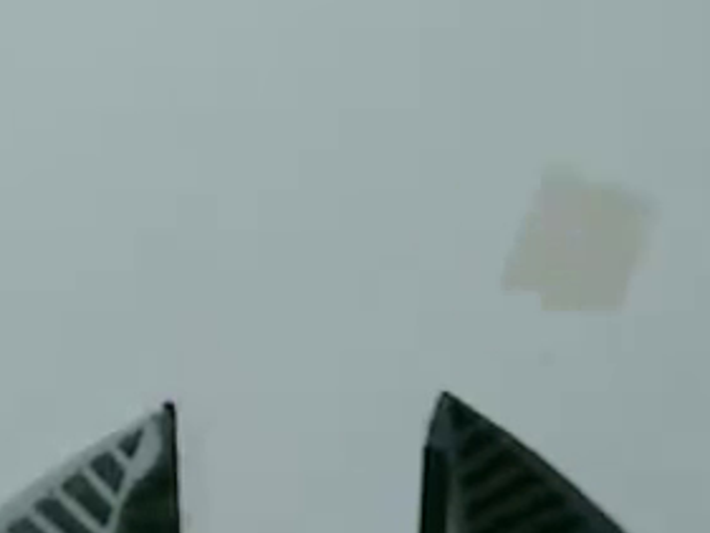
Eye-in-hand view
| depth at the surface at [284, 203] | 0.440 m |
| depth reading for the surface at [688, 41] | 0.462 m |
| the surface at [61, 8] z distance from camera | 0.411 m |
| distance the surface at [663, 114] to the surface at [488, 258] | 0.091 m |
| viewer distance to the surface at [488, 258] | 0.459 m |
